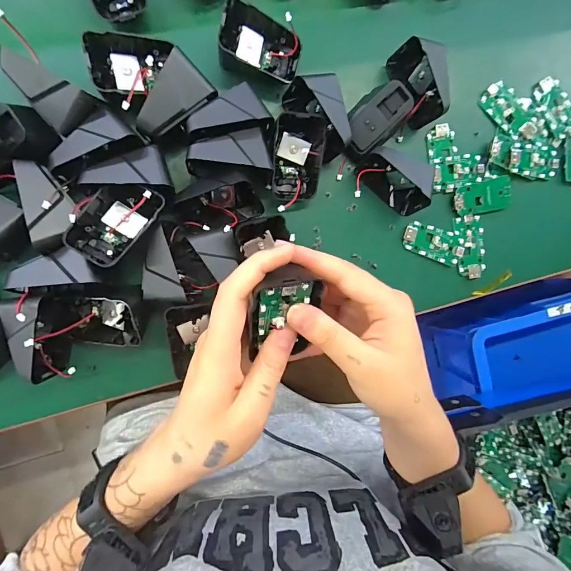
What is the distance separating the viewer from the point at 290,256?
195 mm

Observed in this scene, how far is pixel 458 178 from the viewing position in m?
0.342

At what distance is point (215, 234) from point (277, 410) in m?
0.216

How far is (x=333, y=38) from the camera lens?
0.334 meters

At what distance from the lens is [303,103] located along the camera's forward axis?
0.311 metres

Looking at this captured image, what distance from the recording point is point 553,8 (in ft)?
1.170

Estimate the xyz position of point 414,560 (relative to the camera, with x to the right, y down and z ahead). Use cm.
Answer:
(8.1, 17.1, 22.0)

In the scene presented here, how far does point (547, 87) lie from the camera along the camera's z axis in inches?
13.85

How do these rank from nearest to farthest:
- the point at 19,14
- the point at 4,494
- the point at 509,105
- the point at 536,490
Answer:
the point at 19,14 < the point at 509,105 < the point at 536,490 < the point at 4,494

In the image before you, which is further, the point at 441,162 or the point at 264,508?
the point at 441,162

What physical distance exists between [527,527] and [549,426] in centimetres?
22.8

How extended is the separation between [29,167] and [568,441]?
69.2cm

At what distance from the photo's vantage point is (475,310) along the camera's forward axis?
2.073ft

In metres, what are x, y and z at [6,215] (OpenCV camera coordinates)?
(-0.205, -0.052, 0.260)

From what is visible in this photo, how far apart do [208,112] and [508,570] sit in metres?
0.401

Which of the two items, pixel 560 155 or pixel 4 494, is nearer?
pixel 560 155

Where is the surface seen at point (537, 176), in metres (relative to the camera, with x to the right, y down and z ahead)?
(0.260, -0.113, 0.355)

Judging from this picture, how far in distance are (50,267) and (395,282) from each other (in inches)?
11.70

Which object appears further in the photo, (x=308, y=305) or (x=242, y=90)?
(x=242, y=90)

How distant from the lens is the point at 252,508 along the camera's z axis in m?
0.268

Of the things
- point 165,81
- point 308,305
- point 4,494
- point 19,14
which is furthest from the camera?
point 4,494

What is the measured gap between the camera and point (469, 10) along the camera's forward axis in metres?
0.340

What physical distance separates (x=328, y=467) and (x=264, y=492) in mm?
71
